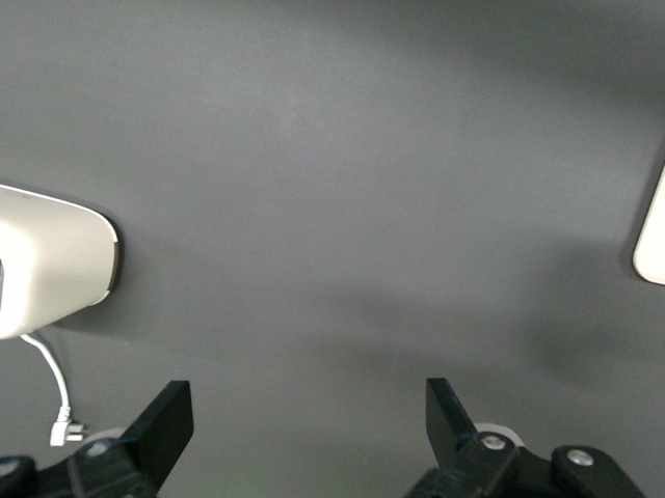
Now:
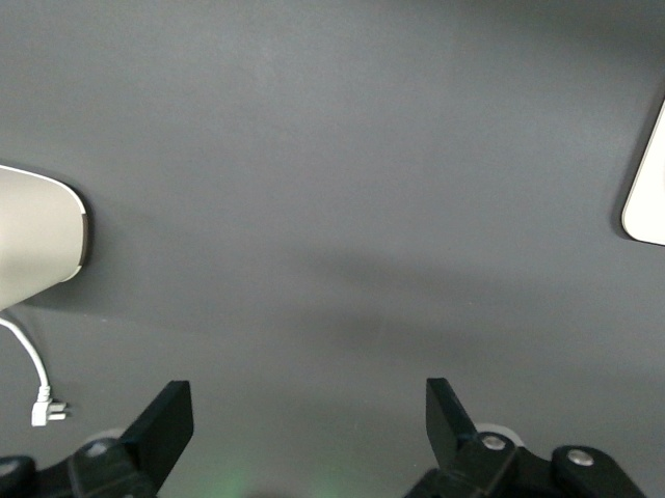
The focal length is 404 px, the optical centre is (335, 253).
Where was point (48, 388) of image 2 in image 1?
[68, 409]
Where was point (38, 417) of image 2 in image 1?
[57, 437]
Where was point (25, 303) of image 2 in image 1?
[55, 324]
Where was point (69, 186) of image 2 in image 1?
[103, 215]
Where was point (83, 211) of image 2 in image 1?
[115, 239]
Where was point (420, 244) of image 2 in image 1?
[432, 279]
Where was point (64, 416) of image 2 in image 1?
[81, 437]
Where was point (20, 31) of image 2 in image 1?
[75, 80]
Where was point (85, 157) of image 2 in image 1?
[121, 190]
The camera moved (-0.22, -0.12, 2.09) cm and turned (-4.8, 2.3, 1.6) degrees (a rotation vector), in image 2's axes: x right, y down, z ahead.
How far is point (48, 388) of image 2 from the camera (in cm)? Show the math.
Match in image 1: (68, 409)
Lens distortion: small
Corrected for the turn = (68, 409) rotated by (4.8, -2.3, -1.6) degrees = (56, 382)
Shift in x = 56 - 48 = 8 px, too small to triangulate
Estimated depth ~ 57.5 cm
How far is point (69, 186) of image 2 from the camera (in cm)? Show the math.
Match in image 1: (103, 215)
Lens distortion: small
Corrected for the turn = (103, 215) rotated by (4.8, -2.3, -1.6) degrees = (77, 186)
Shift in x = 77 - 69 = 8 px, too small to triangulate
Estimated depth ~ 50.4 cm
